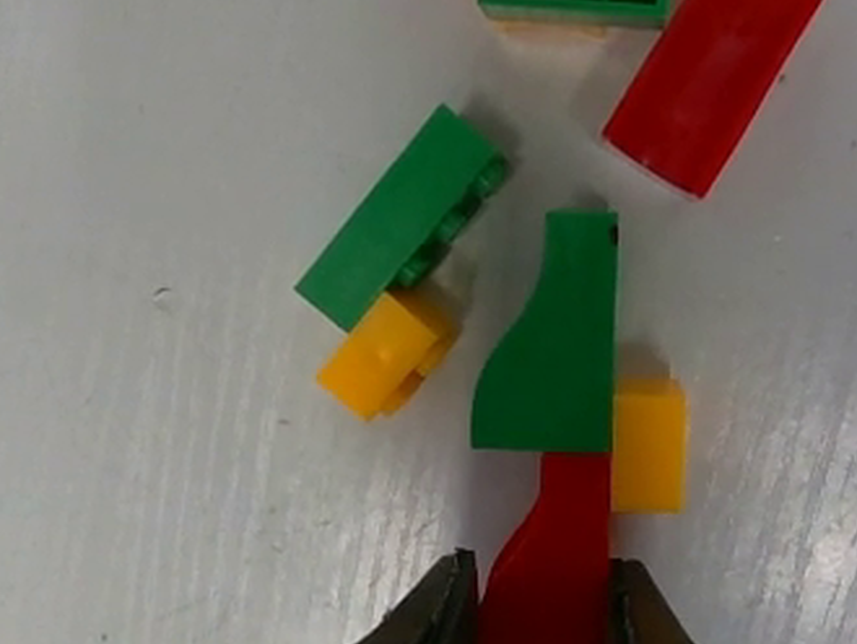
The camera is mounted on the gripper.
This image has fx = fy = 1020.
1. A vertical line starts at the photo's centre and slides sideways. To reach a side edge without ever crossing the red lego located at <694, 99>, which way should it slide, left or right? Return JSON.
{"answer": "left"}
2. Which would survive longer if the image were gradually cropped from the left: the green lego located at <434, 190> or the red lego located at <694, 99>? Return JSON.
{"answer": "the red lego"}
